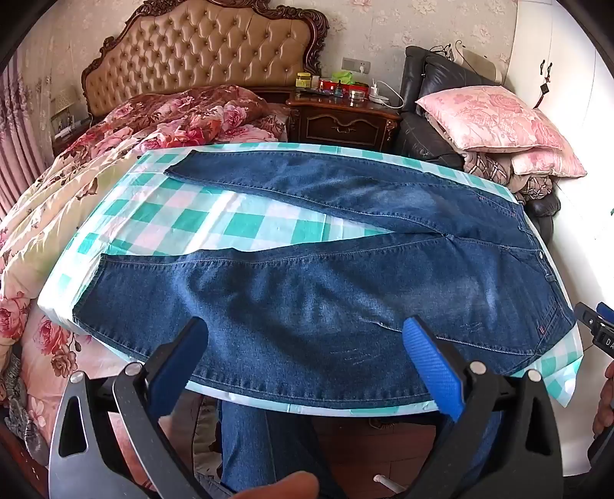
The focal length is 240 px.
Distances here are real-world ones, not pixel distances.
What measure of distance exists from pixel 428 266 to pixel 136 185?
2.049ft

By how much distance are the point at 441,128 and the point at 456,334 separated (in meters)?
0.909

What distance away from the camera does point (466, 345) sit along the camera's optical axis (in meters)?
0.240

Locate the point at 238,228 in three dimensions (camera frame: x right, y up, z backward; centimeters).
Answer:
(-10.7, 3.8, -36.4)

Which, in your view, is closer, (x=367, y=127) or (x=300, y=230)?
(x=300, y=230)

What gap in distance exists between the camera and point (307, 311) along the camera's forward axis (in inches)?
11.08

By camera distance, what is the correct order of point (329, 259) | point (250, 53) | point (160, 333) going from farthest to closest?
point (250, 53) > point (329, 259) > point (160, 333)

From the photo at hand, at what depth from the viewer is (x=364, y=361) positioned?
0.795ft

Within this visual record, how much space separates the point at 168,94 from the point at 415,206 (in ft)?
5.775

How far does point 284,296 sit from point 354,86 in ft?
4.257

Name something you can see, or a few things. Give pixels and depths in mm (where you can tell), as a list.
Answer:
- tufted headboard (203, 50)
- wooden nightstand (345, 119): 1034 mm
- green-and-white checked cloth (200, 219): 378 mm

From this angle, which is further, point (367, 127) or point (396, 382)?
point (367, 127)

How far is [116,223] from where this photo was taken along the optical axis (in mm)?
353

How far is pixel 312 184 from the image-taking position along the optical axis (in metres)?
0.446

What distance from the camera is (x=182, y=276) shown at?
0.965ft

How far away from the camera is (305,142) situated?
1.136 m

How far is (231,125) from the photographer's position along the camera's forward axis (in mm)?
903

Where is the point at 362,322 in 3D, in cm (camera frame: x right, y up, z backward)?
(6.8, -8.5, -27.3)
